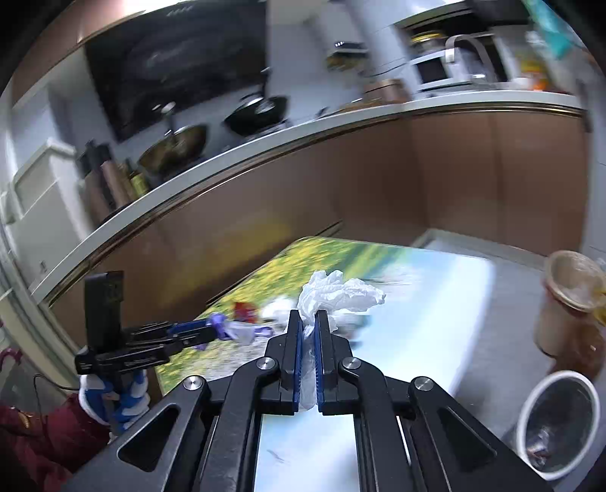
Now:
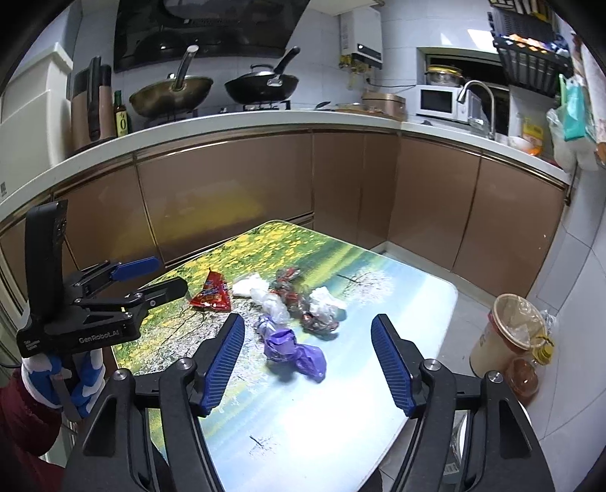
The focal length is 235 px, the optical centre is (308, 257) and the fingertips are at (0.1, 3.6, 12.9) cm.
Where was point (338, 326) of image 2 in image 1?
[359, 335]
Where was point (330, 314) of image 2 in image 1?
[350, 322]
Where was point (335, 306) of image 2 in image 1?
[355, 313]
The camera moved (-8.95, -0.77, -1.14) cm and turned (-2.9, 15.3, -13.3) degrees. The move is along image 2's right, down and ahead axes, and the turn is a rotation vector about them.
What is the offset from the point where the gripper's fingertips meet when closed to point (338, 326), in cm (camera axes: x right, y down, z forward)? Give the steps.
Match in image 1: (359, 335)
Lens distortion: small
With the camera's turn undone = (359, 335) rotated by (2.9, -15.3, 13.3) degrees = (278, 323)
Disparity in x = 278 - 338 = -60 px
Pixels from centre = 278 - 308 = -30 px
Depth = (focal length * move right - pixels from centre * move ahead) / disparity = (235 * (-8.95) - (-30) * (-1.14)) / (-60) = (-2103.25 - 34.2) / (-60) = -2137.45 / (-60) = 35.6 cm
Right of the camera ~ 4.8 cm
Down from the camera ~ 10.8 cm
From the fingertips = (right, down, depth) - fingertips = (4.8, 10.8, 35.6) - (0.1, 3.6, 12.9) = (4.7, 7.2, 22.7) cm
Would closing now pinch that exact spot? no
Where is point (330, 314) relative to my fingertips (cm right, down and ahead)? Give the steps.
Match in image 1: (350, 322)
Lens distortion: small
With the camera's turn undone = (350, 322) rotated by (2.9, -15.3, 13.3) degrees = (273, 310)
Disparity in x = 273 - 330 = -57 px
Pixels from centre = 273 - 308 = -35 px
Depth = (focal length * move right - pixels from centre * move ahead) / disparity = (235 * (-8.95) - (-35) * (-1.14)) / (-57) = (-2103.25 - 39.9) / (-57) = -2143.15 / (-57) = 37.6 cm
Right of the camera ~ 3.7 cm
Down from the camera ~ 9.2 cm
From the fingertips = (right, down, depth) - fingertips = (3.7, 9.2, 37.6) - (0.1, 3.6, 12.9) = (3.6, 5.6, 24.7) cm
Would closing now pinch that exact spot? no
